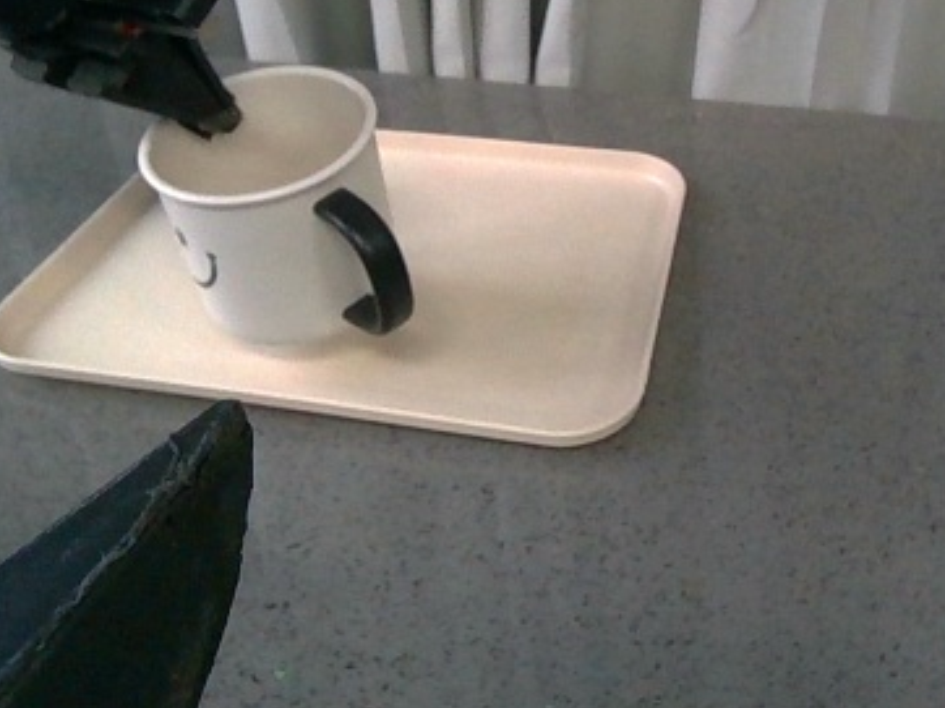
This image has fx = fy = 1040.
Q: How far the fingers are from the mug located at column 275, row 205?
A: 0.334 meters
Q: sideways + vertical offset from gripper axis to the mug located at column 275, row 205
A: left: 0.135 meters, down: 0.134 meters
